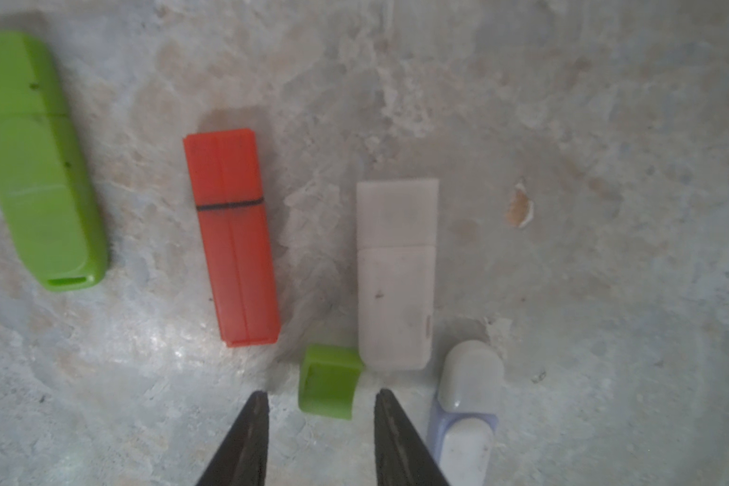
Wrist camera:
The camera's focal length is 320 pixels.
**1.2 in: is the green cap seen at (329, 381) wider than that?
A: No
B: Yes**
A

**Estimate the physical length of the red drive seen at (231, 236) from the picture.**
2 in

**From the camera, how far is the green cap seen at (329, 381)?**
4 in

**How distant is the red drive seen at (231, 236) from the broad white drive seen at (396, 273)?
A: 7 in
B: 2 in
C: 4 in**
B

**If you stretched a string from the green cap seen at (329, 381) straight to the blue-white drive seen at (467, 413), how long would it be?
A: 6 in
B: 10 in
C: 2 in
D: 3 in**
C

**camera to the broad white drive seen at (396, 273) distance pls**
3 in

